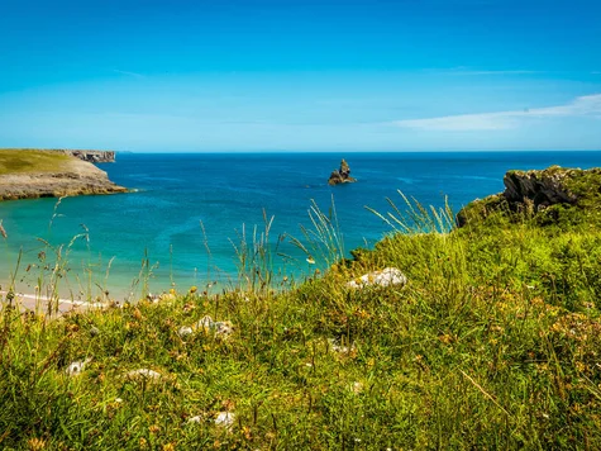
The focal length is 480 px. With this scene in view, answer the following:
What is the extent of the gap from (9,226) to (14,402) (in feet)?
154

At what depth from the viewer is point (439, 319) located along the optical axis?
216 inches

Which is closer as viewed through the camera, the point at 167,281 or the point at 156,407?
the point at 156,407

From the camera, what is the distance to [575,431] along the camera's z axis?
323cm

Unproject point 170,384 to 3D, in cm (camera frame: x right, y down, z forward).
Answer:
(-115, 140, 426)

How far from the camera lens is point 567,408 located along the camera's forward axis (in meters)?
3.52

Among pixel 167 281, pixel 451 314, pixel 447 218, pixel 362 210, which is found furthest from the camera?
pixel 362 210

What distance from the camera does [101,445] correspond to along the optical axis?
3.23m

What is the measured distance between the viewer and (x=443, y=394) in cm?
384

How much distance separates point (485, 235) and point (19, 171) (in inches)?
3080

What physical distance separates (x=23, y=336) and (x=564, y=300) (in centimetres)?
616

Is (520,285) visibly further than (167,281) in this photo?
No

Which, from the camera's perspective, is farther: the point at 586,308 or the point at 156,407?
the point at 586,308

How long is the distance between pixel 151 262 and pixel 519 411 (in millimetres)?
29396

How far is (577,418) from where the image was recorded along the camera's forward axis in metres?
3.50

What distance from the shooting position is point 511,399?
3705 mm

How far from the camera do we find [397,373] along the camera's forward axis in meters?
4.60

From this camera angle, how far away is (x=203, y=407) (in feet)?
13.0

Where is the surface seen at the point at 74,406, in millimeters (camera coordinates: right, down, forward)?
(-1600, 1275, 3424)

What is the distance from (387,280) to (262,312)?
1853 mm

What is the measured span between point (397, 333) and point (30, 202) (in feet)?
226

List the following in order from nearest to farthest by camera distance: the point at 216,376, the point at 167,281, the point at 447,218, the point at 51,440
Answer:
the point at 51,440
the point at 216,376
the point at 447,218
the point at 167,281

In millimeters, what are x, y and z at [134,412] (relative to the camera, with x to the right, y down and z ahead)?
(-1256, 1417, 3670)
